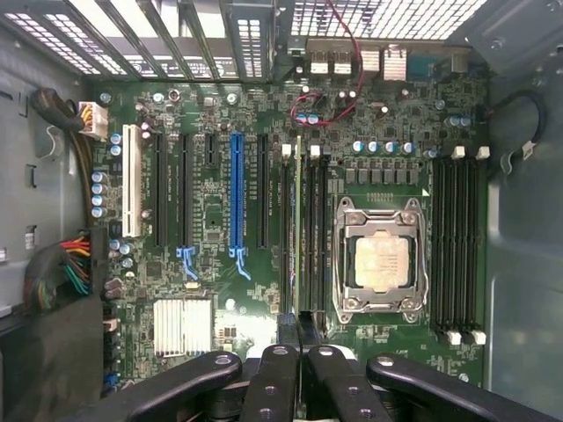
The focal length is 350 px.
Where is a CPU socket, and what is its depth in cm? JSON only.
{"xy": [380, 276], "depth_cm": 27.7}
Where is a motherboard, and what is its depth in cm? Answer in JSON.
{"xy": [247, 214], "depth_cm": 27.9}
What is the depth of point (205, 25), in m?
0.193
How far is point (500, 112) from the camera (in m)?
0.271
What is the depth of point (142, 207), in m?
0.276
